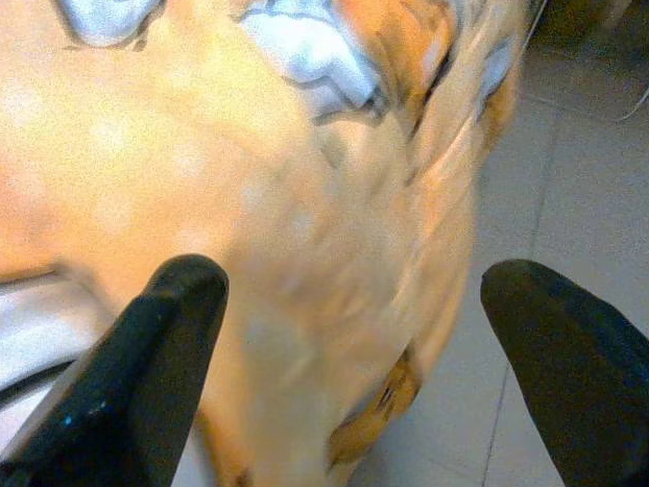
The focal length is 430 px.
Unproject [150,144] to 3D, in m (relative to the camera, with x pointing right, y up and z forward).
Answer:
(-0.071, 0.041, 0.174)

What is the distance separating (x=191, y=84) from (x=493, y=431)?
710 mm

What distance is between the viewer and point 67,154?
167mm

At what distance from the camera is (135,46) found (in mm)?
203

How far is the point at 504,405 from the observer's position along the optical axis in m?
0.708

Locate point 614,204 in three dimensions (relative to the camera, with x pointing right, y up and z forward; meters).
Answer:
(0.636, 0.085, 0.920)

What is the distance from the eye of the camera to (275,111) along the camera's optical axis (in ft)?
0.649

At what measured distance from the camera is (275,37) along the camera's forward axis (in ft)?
0.779

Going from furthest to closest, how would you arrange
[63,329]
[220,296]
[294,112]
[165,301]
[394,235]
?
[394,235] → [294,112] → [63,329] → [220,296] → [165,301]

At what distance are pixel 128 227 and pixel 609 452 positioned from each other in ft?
0.507

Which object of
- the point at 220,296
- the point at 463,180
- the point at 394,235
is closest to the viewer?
the point at 220,296

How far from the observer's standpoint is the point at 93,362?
0.206 feet

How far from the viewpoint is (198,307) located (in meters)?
0.085

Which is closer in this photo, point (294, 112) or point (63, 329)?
point (63, 329)

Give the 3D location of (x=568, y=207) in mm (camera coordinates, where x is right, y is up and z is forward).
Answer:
(531, 79, 914)

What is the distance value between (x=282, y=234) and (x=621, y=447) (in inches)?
5.56

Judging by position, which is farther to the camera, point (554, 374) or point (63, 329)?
point (63, 329)

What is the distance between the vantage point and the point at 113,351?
6.4 centimetres

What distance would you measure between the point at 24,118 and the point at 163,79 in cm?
5.9

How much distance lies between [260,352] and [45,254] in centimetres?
8.8

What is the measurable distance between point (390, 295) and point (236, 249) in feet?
0.419

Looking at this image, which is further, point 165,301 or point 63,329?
point 63,329

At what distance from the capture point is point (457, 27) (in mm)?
330
